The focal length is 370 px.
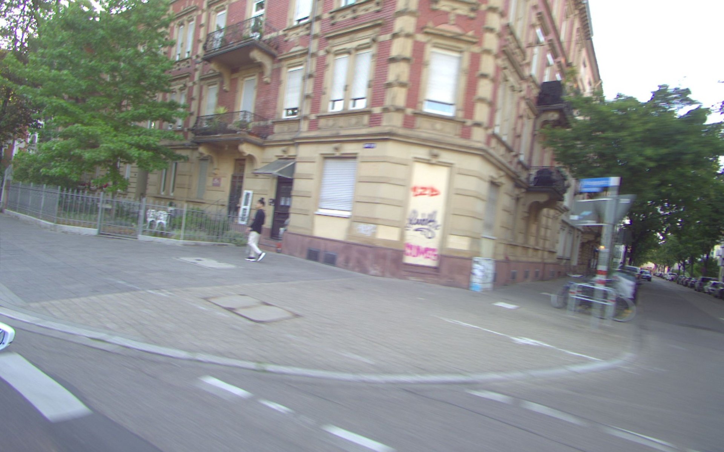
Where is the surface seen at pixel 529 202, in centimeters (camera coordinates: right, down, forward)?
(778, -151, 1739)

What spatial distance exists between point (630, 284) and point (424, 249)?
30.2 ft

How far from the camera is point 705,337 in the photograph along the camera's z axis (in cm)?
1052

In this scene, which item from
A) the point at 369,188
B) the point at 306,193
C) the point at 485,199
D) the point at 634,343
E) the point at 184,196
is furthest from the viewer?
the point at 184,196

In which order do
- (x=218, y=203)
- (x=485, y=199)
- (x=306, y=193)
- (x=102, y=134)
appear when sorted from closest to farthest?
1. (x=485, y=199)
2. (x=306, y=193)
3. (x=102, y=134)
4. (x=218, y=203)

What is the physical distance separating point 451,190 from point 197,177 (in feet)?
42.9

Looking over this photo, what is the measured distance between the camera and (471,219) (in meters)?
12.1

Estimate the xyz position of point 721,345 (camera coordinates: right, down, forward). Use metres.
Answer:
(9.18, 2.70, 9.54)

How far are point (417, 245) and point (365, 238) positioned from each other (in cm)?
172

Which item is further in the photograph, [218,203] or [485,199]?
[218,203]

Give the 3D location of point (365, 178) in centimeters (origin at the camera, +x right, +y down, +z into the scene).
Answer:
(7, -178, 1199)

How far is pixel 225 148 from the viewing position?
15909mm

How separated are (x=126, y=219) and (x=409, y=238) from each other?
14.5 metres

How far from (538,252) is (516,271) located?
508 centimetres

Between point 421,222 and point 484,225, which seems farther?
point 484,225

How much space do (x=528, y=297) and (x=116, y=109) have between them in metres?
18.3

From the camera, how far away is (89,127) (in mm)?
14848

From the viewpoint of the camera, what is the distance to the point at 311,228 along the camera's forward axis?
13362 millimetres

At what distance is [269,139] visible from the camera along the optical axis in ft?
49.9

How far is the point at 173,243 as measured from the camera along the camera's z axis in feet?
41.2

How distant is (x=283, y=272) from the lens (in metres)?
10.4

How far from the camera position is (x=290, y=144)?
1424cm

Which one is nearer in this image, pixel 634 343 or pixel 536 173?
pixel 634 343
